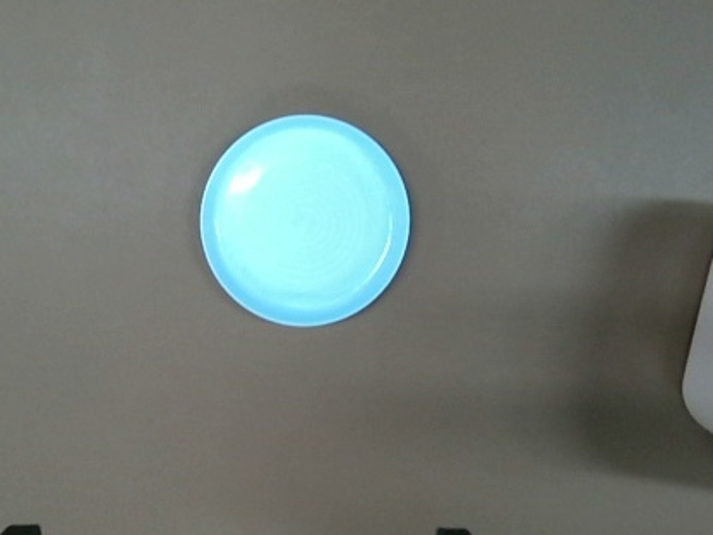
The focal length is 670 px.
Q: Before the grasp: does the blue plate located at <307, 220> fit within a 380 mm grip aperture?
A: yes
